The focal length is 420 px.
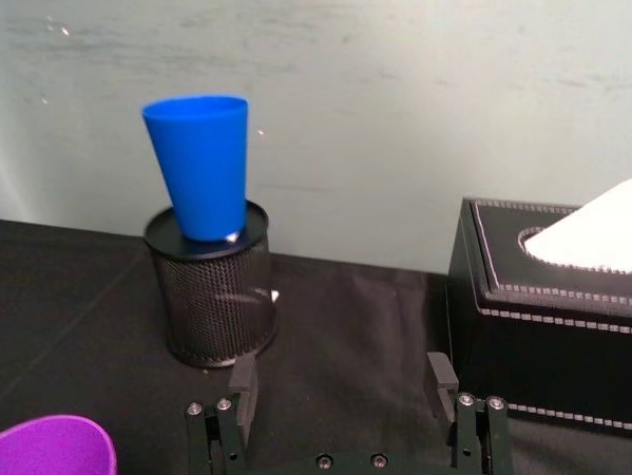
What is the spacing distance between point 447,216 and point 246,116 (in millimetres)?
481

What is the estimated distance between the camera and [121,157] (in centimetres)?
74.3

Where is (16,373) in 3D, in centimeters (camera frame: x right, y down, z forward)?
(-21.6, 9.8, 29.4)

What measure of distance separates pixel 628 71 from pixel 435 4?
0.244 m

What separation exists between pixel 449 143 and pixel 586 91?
17.2 cm

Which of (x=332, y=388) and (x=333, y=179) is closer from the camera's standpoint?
(x=332, y=388)

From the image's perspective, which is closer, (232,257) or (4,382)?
(232,257)

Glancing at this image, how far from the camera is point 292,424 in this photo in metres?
0.261

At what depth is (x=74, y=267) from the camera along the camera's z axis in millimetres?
408

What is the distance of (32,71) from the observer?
69.7 centimetres

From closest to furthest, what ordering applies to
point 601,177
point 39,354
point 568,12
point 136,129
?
point 39,354, point 568,12, point 601,177, point 136,129

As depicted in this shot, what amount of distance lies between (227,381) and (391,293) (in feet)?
0.526

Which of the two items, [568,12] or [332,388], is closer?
[332,388]

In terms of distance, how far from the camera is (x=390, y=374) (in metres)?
0.295

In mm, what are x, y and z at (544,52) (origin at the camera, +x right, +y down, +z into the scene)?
(281, -228, 508)

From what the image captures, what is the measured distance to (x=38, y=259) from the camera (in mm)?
421

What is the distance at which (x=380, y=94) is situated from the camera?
1.904 ft

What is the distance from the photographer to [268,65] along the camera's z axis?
1.961ft

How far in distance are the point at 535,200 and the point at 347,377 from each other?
1.512 feet

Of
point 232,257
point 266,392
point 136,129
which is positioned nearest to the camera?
point 232,257

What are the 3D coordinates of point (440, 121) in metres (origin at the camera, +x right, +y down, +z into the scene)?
(0.174, -0.162, 0.581)

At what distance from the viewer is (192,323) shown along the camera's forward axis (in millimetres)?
281

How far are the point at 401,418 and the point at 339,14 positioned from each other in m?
0.494
